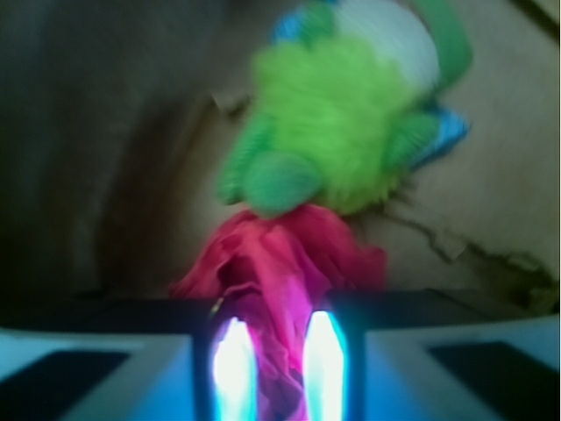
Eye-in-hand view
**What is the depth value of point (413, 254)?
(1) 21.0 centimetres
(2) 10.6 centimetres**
(2)

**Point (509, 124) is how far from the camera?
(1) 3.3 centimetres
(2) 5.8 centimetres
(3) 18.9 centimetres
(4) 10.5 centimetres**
(4)

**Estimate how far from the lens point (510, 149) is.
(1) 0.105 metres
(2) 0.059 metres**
(1)

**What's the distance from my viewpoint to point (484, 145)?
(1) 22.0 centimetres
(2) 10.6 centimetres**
(2)

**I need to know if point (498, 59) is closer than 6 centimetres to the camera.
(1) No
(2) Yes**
(1)

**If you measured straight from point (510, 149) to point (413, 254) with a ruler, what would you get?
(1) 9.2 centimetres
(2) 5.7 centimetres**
(2)

